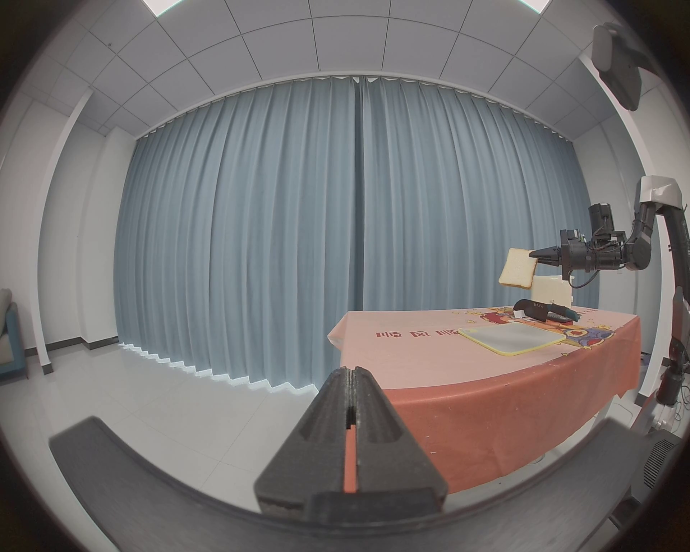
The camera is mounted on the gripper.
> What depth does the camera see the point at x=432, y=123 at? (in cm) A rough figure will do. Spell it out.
one hundred twenty-five centimetres
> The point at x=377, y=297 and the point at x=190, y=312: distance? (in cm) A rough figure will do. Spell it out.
one hundred sixty centimetres
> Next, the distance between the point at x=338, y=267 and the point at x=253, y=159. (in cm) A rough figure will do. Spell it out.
one hundred seventeen centimetres
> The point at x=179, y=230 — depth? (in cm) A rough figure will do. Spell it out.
one hundred thirty-seven centimetres
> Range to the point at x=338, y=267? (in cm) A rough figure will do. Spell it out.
one hundred twenty-nine centimetres
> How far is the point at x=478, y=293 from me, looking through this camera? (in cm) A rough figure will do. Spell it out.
one hundred twenty-eight centimetres
